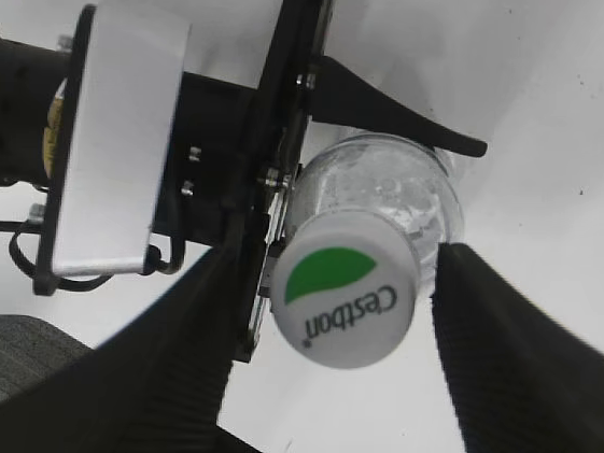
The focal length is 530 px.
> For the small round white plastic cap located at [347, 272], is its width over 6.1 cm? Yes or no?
no
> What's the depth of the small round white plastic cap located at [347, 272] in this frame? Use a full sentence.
In camera coordinates, the small round white plastic cap located at [347, 272] has a depth of 4.2 in.
